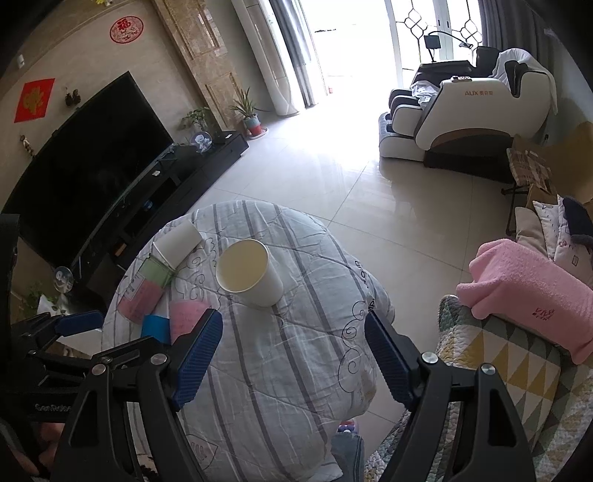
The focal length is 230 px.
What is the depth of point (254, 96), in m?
2.294
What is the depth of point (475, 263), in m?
0.547
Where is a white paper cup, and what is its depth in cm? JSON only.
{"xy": [245, 271], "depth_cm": 27.4}
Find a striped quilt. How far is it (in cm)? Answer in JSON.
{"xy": [293, 369], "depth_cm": 27.5}
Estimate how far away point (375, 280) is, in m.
0.384
